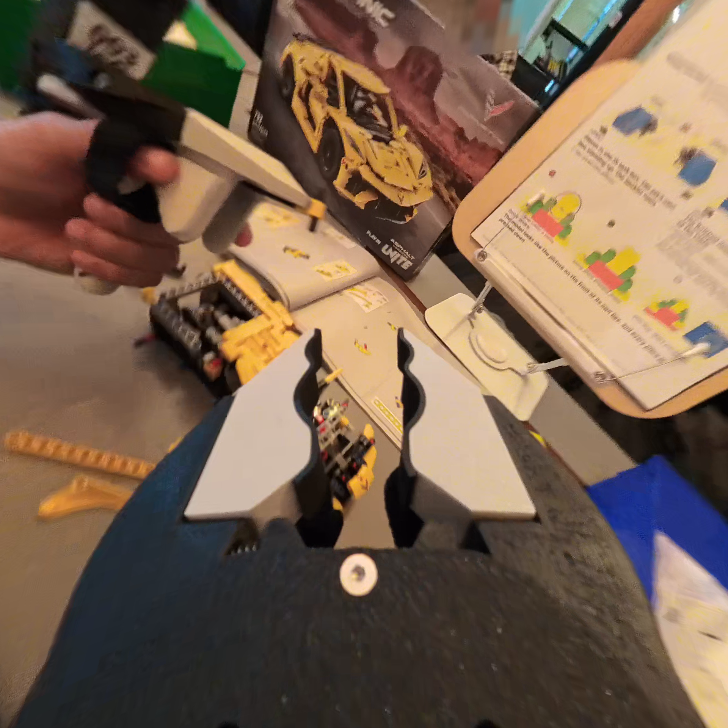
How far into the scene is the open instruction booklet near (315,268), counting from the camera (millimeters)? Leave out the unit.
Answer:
400
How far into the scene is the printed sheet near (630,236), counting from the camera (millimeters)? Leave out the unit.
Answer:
324
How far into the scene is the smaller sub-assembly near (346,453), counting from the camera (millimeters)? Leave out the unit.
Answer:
277
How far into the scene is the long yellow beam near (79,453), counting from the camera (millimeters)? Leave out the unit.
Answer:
208
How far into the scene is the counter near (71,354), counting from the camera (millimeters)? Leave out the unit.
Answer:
244
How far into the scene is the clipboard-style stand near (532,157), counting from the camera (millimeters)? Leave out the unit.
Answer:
356
